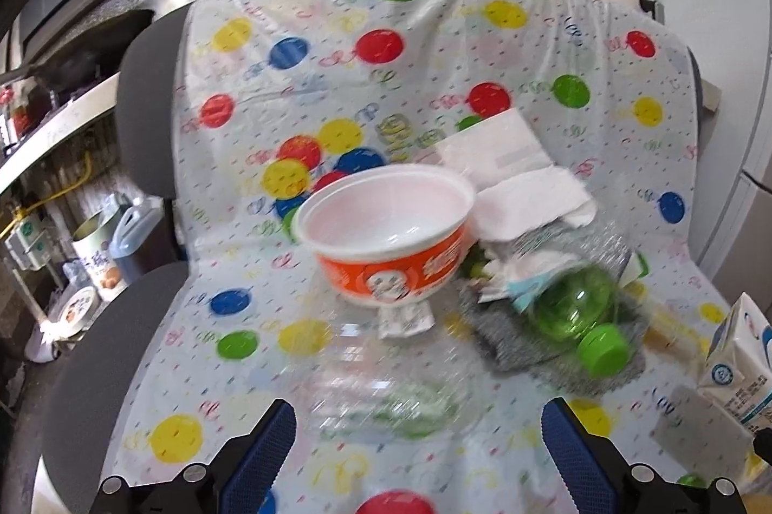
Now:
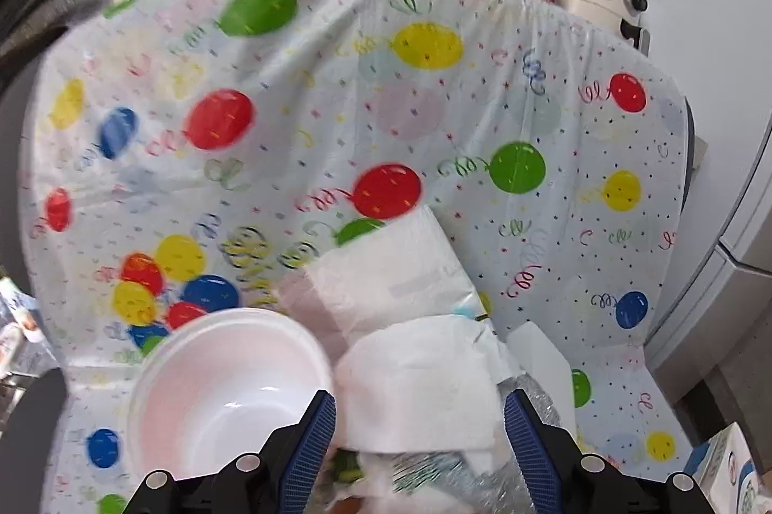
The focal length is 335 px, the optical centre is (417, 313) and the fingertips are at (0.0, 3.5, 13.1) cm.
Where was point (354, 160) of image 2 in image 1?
[467, 79]
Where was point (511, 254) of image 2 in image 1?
[574, 150]
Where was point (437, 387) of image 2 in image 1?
[541, 189]
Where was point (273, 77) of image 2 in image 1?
[415, 25]
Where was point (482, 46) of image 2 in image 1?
[538, 15]
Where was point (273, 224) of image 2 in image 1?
[414, 115]
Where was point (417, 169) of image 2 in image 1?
[507, 87]
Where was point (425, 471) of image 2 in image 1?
[540, 236]
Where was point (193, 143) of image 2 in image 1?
[361, 59]
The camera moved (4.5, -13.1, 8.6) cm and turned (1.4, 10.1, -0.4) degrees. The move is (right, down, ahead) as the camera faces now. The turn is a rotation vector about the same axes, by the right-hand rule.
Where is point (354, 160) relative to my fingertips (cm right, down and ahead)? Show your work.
In image 1: (467, 79)
Lens distortion: too large to triangulate
Depth ≈ 20.2 cm
Right of the camera ≈ -4.2 cm
Down from the camera ≈ -10.1 cm
From the fingertips = (right, down, depth) - fingertips = (-4.2, -10.1, 20.2) - (0.0, 3.5, 13.1) = (-4.2, -13.6, 7.1) cm
Between the fingers? no
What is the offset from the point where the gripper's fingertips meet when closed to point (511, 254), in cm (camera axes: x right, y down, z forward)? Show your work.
In image 1: (574, 150)
Lens distortion: too large to triangulate
Depth ≈ 26.6 cm
Right of the camera ≈ 7.7 cm
Down from the camera ≈ -4.8 cm
From the fingertips = (right, down, depth) - fingertips = (7.7, -4.8, 26.6) - (0.0, 3.5, 13.1) = (7.7, -8.3, 13.5) cm
Between the fingers? no
